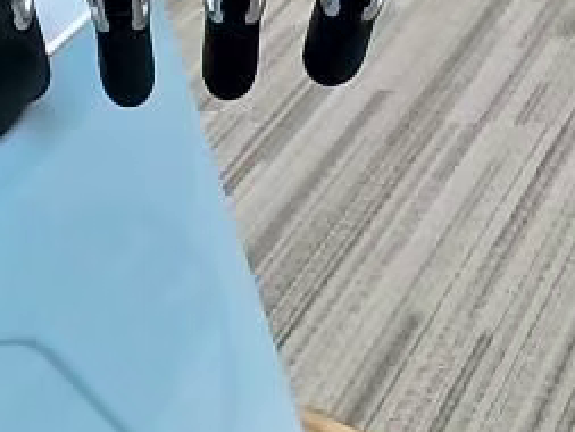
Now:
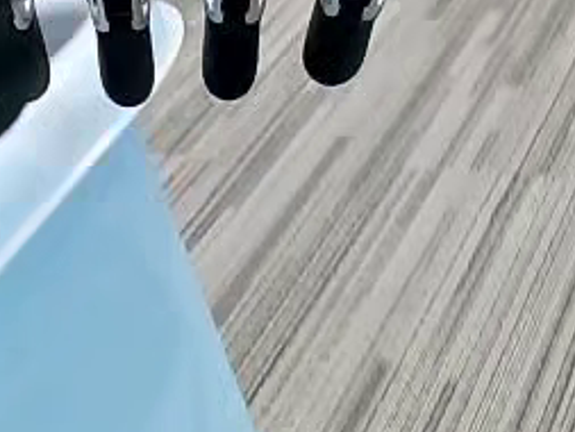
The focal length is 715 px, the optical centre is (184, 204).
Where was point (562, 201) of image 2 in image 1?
out of view
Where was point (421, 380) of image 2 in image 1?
[455, 332]
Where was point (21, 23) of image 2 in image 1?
on the gripper
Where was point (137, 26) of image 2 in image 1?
on the gripper
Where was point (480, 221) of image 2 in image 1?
[524, 174]
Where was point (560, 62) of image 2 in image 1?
out of view
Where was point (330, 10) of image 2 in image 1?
on the gripper
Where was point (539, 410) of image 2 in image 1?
out of view
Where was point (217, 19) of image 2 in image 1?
on the gripper
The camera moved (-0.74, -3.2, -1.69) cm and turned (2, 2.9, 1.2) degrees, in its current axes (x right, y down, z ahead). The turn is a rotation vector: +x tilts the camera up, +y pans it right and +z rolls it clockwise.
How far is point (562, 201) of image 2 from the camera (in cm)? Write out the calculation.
Same point in image 1: out of view, so can't triangulate
Depth by eye ≈ 82.4 cm
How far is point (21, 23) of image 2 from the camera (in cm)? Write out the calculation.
Same point in image 1: it moves with the camera, so can't triangulate
Depth by eye ≈ 6.5 cm
